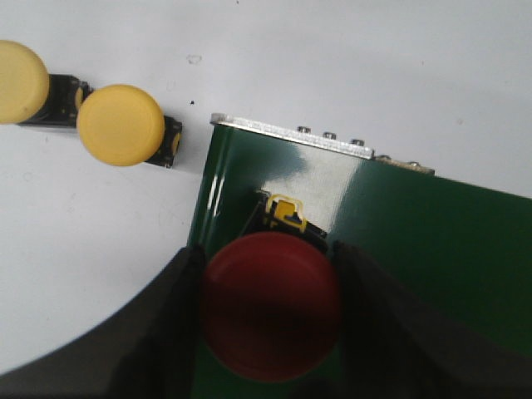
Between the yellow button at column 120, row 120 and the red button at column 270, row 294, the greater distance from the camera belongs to the yellow button.
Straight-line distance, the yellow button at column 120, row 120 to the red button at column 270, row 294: 0.118 m.
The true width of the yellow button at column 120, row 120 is 0.038 m.
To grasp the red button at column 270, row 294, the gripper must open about 0.038 m.
